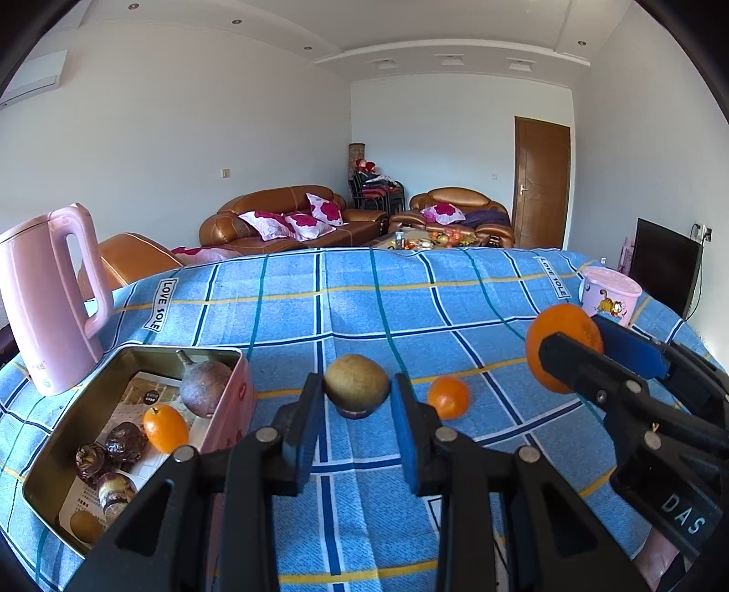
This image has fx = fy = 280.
i need the depth for the brownish-green round fruit at pixel (356, 380)
Give it in inches. Format: JSON
=> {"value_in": 4.5}
Depth reading at the spot at pixel (273, 226) in inches? Format: JSON
=> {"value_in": 82.9}
Is the spot at pixel (557, 315) at a shallower depth than the spot at pixel (444, 122)? Format: JSON
=> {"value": true}
Estimate depth: the spot at pixel (298, 464). Give it in inches. Format: JSON
=> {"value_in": 2.8}
Does the spot at pixel (379, 471) appear deeper in the image than the spot at pixel (357, 237)? Format: JSON
=> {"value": false}
What's the depth of the spot at pixel (455, 333) in this frame in inches? Format: JSON
=> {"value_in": 12.2}
